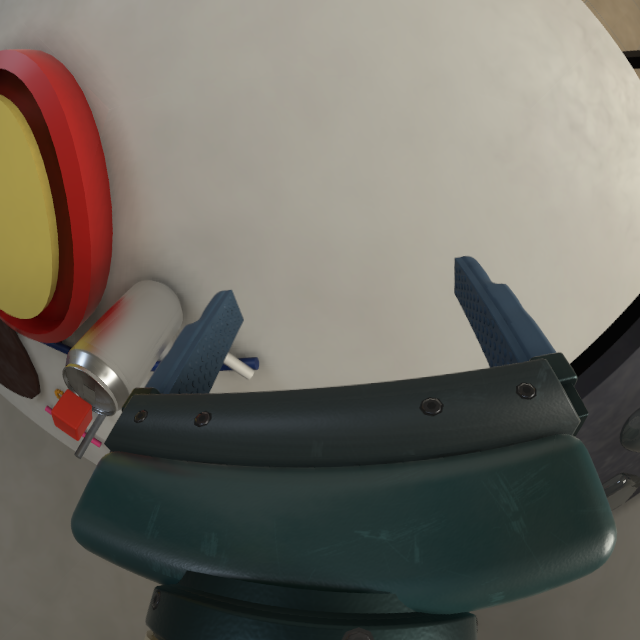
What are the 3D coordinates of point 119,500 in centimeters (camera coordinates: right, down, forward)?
(-4.2, 3.8, 4.8)

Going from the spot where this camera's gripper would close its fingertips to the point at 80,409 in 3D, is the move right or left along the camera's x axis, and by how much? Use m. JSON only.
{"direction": "left", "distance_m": 0.205}

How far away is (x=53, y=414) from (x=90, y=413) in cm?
3.5

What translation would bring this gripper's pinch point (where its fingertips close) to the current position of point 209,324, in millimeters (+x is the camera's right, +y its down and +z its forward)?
(-59, 17, -20)

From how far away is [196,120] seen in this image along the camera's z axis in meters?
0.223

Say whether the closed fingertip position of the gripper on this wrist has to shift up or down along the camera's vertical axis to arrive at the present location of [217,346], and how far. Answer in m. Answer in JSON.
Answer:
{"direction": "down", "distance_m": 0.027}

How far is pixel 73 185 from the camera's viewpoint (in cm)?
21.7

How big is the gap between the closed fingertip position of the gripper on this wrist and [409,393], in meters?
0.096

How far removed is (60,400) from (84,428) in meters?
0.033

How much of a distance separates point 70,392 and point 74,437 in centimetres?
3.8

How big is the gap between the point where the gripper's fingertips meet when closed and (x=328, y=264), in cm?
15.0

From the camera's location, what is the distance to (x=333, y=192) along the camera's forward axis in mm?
256

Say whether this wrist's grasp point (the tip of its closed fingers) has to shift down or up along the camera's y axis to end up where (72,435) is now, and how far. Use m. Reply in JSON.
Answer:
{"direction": "down", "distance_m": 0.111}

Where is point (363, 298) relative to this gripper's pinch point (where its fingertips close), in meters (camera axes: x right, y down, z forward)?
(0.033, -0.007, 0.162)

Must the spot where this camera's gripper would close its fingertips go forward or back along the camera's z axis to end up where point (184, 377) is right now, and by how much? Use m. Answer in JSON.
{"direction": "back", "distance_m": 0.045}

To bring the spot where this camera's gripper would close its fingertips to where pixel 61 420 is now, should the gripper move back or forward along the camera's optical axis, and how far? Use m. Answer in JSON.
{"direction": "forward", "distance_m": 0.027}

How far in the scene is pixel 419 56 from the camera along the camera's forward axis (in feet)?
0.585

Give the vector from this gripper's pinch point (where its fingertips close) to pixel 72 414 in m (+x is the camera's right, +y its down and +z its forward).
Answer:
(-0.209, 0.090, 0.035)

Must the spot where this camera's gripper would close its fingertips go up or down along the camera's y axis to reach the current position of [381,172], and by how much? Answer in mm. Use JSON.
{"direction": "up", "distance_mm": 110}

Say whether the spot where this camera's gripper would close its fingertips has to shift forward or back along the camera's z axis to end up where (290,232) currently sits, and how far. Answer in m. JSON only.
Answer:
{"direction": "forward", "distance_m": 0.129}
